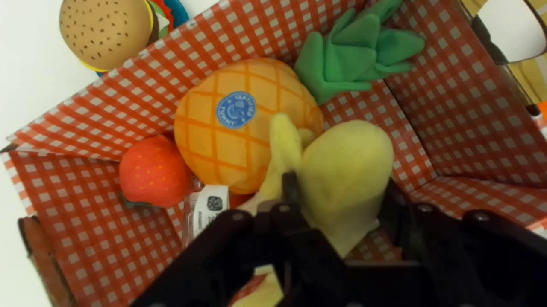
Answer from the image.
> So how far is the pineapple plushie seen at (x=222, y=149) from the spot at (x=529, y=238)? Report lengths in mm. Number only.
138
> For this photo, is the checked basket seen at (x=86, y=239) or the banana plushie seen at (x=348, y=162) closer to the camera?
banana plushie
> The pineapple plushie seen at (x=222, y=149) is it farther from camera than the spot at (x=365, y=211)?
Yes
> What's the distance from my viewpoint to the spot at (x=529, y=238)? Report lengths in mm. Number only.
105
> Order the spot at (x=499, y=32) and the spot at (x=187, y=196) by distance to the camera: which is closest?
spot at (x=499, y=32)
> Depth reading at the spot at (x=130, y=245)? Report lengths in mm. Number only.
221
